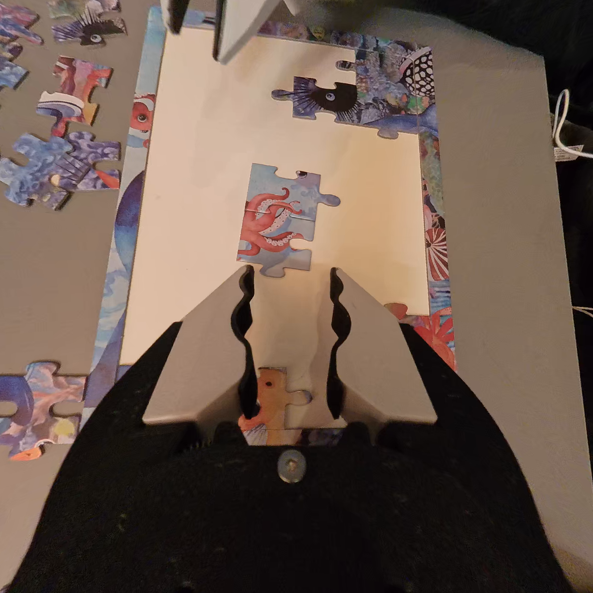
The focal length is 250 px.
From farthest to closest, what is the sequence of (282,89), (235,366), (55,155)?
(282,89) > (55,155) > (235,366)

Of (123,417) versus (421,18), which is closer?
(123,417)

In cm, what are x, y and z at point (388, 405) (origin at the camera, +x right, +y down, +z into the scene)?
(2.4, 2.9, 6.5)

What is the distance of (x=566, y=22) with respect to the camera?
0.625 ft

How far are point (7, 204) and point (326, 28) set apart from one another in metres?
0.253

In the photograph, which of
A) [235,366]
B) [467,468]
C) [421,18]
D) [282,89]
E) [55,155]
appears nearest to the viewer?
[467,468]

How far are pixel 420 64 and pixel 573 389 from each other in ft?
0.859

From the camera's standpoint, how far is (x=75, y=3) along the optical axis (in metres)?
0.176

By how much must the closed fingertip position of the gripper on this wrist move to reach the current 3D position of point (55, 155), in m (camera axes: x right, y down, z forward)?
(-0.150, -0.073, 0.002)

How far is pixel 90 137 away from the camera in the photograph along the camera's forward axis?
0.529 ft

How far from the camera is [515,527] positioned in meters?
0.045

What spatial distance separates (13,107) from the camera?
0.160 metres

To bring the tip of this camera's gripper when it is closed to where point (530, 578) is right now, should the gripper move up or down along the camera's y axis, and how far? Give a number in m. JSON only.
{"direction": "down", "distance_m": 0.058}

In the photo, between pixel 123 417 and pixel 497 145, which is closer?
pixel 123 417

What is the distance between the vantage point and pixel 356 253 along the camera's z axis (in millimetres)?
166

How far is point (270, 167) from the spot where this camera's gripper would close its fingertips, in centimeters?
7.8

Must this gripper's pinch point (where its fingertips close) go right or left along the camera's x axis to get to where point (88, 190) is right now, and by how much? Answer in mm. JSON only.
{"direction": "left", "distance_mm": 130}

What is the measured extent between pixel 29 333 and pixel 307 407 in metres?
0.161

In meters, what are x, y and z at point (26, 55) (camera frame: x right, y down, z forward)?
(-0.181, -0.161, 0.166)

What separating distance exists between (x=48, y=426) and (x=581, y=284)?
1.165ft

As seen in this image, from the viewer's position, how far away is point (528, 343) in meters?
0.167

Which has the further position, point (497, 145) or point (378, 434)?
point (497, 145)

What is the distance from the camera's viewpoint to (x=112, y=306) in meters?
0.145

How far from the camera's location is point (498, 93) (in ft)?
0.657

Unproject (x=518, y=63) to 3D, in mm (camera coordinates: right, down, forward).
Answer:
(186, -195, 208)

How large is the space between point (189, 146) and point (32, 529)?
22.8cm

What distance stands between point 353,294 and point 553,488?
18.1 centimetres
